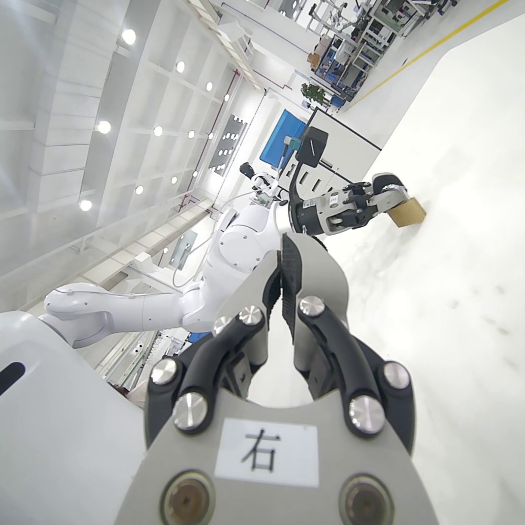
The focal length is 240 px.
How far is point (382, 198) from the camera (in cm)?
30.4
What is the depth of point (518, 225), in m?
0.171
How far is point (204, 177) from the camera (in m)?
6.081
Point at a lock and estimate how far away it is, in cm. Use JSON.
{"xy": [408, 212], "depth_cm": 29.6}
